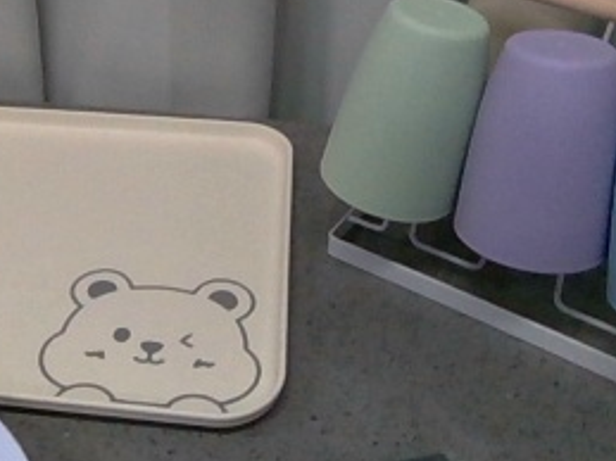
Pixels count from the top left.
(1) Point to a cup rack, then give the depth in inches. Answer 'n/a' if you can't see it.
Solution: 503,300, 22.1 inches
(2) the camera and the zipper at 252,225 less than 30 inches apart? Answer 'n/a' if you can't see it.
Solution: n/a
